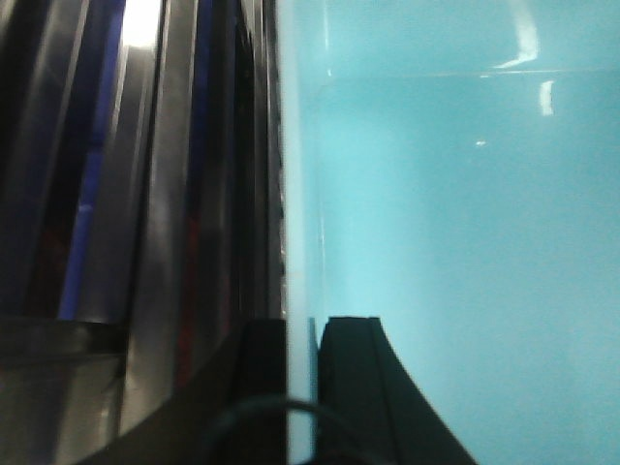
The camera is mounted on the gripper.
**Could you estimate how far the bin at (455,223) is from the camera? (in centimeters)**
The bin at (455,223) sits about 19.9 centimeters away.

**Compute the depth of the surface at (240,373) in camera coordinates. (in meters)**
Looks like 0.085 meters.

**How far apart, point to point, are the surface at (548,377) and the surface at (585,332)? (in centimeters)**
Around 2.3 centimeters.

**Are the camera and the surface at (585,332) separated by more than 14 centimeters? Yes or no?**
yes

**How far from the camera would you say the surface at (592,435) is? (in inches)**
Roughly 7.2 inches from the viewpoint.

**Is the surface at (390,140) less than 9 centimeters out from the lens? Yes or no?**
no

